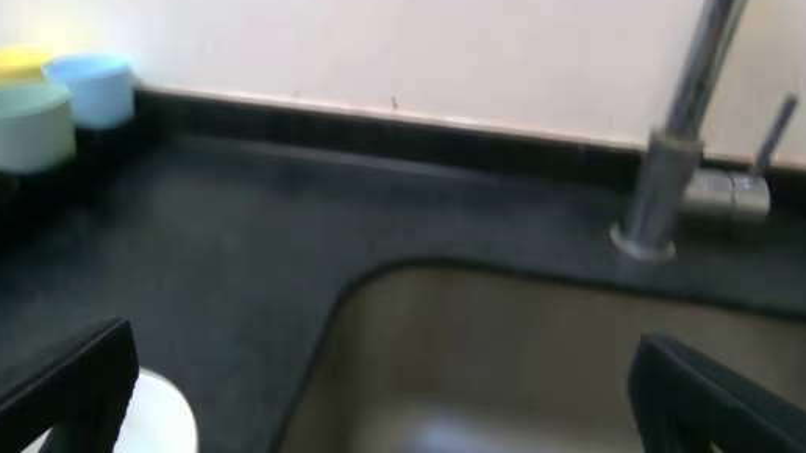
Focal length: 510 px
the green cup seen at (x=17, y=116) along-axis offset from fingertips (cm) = 27
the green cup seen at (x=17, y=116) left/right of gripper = left
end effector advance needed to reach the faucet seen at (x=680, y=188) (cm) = 24
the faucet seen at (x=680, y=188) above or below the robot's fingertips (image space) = above
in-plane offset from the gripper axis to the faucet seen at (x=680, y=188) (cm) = right by 20 and down by 10
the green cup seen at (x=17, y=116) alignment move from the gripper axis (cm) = left by 28 and down by 6
